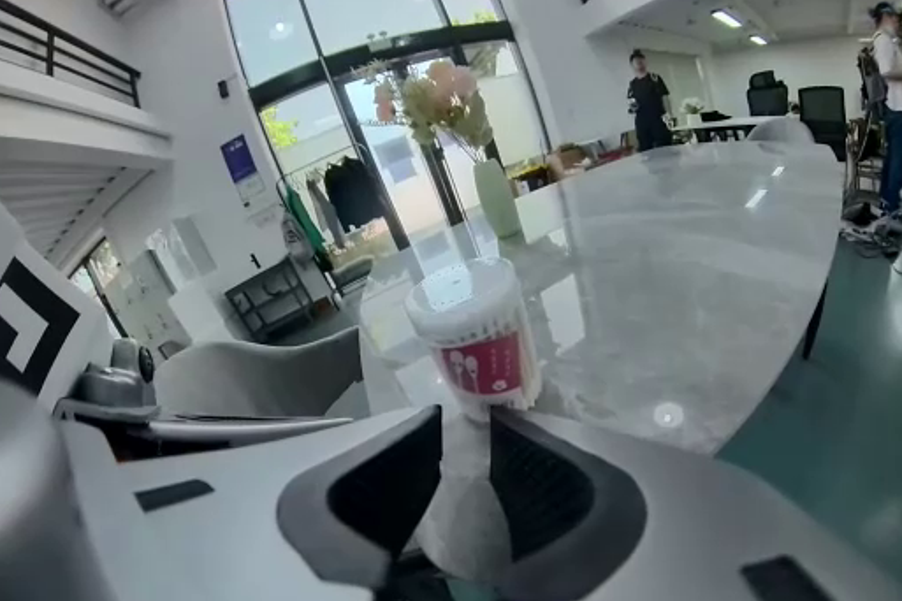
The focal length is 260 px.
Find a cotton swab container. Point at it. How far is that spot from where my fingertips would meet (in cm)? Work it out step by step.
Where the fingertips would meet: at (447, 404), depth ≈ 10.7 cm
Cotton swab container: at (468, 308), depth ≈ 11.4 cm
Forward = object depth − fingertip depth = 11.4 − 10.7 = 0.7 cm
Right of the fingertips ≈ 0.9 cm
Down from the fingertips ≈ -4.1 cm
Straight-line distance = √(forward² + right² + down²) = √(0.7² + 0.9² + (-4.1)²) = 4.3 cm
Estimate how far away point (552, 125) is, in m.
3.250
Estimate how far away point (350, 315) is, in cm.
246.2
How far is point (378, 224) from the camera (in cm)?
310.1
